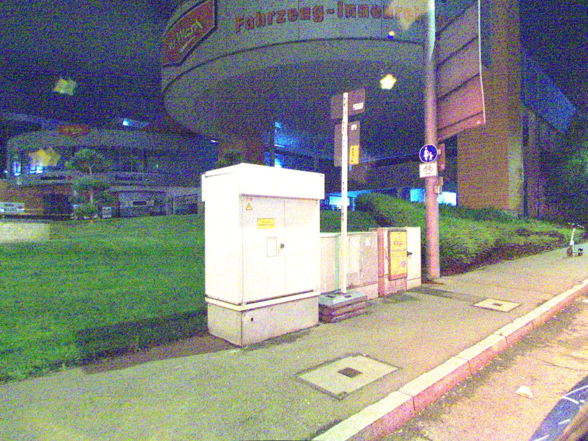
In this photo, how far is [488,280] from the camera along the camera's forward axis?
8.08m

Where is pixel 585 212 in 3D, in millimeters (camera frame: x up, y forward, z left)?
(661, 30504, -23620)

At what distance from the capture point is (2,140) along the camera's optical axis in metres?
51.6

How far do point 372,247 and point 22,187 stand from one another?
207 ft

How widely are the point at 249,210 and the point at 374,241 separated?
304 cm

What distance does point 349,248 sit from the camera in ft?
19.2

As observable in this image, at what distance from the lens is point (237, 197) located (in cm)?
390

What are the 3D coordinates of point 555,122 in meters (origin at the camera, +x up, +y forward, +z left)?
(10.04, 39.93, -27.95)

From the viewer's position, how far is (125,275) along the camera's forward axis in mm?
5719

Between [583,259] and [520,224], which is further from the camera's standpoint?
[520,224]

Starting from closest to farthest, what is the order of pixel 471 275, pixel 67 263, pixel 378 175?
1. pixel 67 263
2. pixel 471 275
3. pixel 378 175

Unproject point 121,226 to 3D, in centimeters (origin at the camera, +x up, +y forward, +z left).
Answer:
(-17, 1110, 535)

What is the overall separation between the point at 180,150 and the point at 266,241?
166ft

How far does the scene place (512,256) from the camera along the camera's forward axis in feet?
41.8

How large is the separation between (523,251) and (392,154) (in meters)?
44.9

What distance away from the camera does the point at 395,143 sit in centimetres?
4931

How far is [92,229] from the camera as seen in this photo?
34.1 ft

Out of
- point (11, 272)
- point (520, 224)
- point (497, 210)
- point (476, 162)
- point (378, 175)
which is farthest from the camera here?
point (378, 175)

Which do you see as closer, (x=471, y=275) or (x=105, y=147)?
(x=471, y=275)

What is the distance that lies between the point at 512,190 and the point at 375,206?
13660 mm

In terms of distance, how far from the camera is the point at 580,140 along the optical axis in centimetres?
3008

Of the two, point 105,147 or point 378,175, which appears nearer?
point 378,175

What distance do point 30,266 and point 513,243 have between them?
1651 cm
